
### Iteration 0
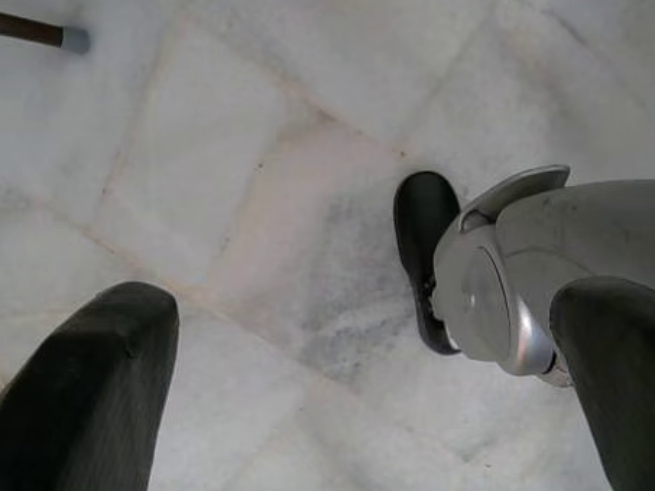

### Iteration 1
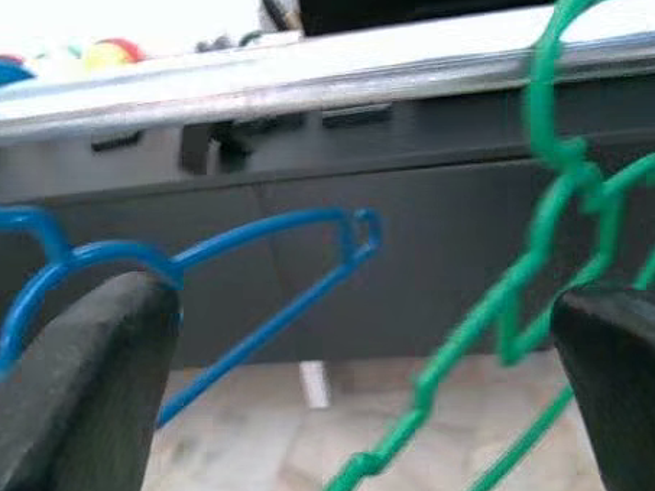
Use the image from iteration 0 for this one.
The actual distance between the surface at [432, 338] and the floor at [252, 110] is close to 30.5 cm.
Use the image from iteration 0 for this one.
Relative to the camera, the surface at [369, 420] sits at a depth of 64.7 cm.
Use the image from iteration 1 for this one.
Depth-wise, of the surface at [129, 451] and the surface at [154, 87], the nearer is the surface at [129, 451].
